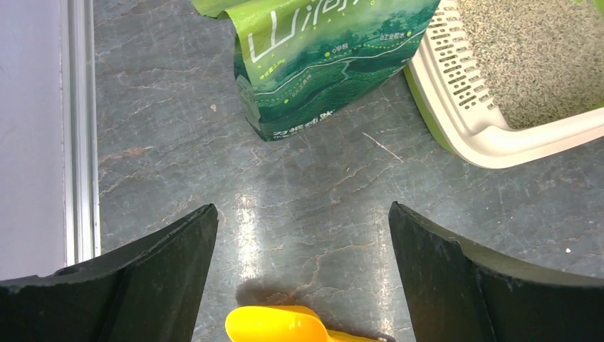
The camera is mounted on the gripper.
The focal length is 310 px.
camera range to the litter at [541, 56] (inches):
16.6
closest to lens, point [26, 190] or point [501, 49]:
point [26, 190]
point [416, 201] depth (from camera) (inches):
16.7
camera range to point [460, 33] (inches):
13.7
farthest of point [136, 283] and point [40, 298]:
point [136, 283]
depth of point [464, 25] (inches):
16.6
direct distance the litter at [541, 56]–point [460, 33] (inches):
6.5
